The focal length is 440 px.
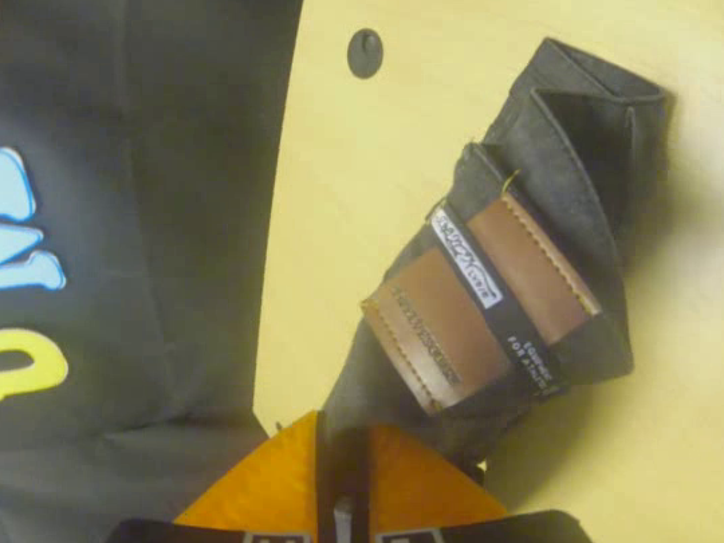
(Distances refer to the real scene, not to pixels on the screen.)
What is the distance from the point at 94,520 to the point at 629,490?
1.721 meters

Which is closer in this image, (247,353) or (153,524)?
(153,524)

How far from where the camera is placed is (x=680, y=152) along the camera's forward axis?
7.63 inches

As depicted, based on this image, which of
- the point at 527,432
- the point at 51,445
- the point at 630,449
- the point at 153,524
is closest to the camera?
the point at 153,524

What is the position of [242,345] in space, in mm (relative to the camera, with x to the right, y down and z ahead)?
(-307, 221, 1067)

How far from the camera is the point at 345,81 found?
0.454 meters

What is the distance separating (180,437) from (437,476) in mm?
1577

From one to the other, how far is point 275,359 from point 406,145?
760 mm

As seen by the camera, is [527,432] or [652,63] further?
[527,432]

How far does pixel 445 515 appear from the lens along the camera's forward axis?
85 mm

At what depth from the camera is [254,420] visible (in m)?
1.456

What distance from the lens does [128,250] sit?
0.653 metres

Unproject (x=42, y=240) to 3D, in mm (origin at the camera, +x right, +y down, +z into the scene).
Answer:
(-506, -43, 542)

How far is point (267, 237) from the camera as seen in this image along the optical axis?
81.3 cm

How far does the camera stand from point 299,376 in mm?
877

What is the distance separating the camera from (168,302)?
80.3cm

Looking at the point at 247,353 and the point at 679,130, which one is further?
the point at 247,353

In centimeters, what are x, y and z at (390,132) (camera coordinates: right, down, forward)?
(3.0, -15.9, 41.0)

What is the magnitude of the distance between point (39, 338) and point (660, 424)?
1.004 m

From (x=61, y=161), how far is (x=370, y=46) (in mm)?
443

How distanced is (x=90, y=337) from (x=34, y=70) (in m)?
0.628

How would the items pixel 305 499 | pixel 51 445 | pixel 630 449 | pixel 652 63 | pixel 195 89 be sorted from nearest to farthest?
pixel 305 499, pixel 652 63, pixel 630 449, pixel 195 89, pixel 51 445

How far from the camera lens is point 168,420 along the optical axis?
1.289 metres
